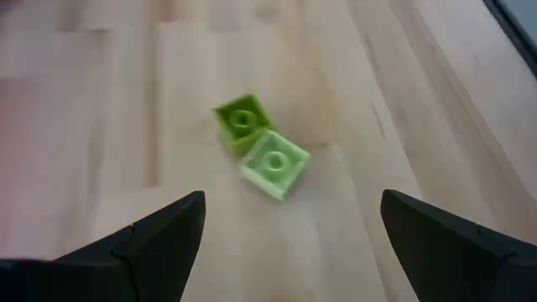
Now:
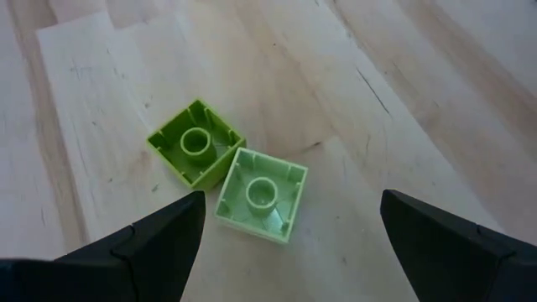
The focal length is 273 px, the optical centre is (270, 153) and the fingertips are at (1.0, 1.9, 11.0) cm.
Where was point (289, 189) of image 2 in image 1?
[293, 164]
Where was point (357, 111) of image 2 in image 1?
[360, 131]
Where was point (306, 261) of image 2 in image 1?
[291, 217]
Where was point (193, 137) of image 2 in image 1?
[240, 116]
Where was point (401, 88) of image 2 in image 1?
[400, 122]
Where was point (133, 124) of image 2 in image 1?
[206, 98]
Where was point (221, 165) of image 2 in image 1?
[254, 137]
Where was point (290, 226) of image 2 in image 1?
[287, 187]
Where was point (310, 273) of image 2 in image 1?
[291, 225]
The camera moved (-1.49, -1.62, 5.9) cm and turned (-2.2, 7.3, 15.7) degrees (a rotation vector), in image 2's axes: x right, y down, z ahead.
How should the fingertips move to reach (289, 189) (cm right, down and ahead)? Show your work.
Match in image 1: (293, 164)
Lens distortion: small
Without the rotation = (293, 164) rotated by (2.2, -7.3, -15.7) degrees = (259, 152)
Shift in y = 152 - 189 = -37 px
Pixels from centre = 152 - 153 = -1 px
Depth = (focal length * move down - pixels from centre * move ahead) / shift = (273 * (-1.62) - (-1) * 5.9) / (-37) = (-442.26 - (-5.9)) / (-37) = -436.36 / (-37) = 11.8 cm
Right of the camera = (x - centre x) * depth / focal length = (289 - 270) * 11.8 / 273 = 0.8 cm
Down from the camera = (y - centre y) * depth / focal length = (189 - 153) * 11.8 / 273 = 1.6 cm
Offset = (right, down, depth) - fingertips = (0.8, 1.6, 11.8) - (1.0, 1.9, 11.0) = (-0.2, -0.3, 0.8) cm
Would the fingertips close on that exact spot? maybe
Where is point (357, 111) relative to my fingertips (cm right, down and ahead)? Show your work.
Match in image 1: (360, 131)
Lens distortion: small
Without the rotation = (360, 131) rotated by (2.2, -7.3, -15.7) degrees = (313, 103)
Shift in x = 313 - 357 = -44 px
Pixels from centre = 313 - 270 = 43 px
Depth = (focal length * move right - pixels from centre * move ahead) / shift = (273 * (-1.49) - 43 * 5.9) / (-44) = (-406.77 - 253.7) / (-44) = -660.47 / (-44) = 15.0 cm
Right of the camera = (x - centre x) * depth / focal length = (357 - 270) * 15.0 / 273 = 4.8 cm
Down from the camera = (y - centre y) * depth / focal length = (111 - 153) * 15.0 / 273 = -2.3 cm
Offset = (right, down, depth) - fingertips = (4.8, -2.3, 15.0) - (1.0, 1.9, 11.0) = (3.8, -4.2, 4.0) cm
Would the fingertips close on that exact spot? no
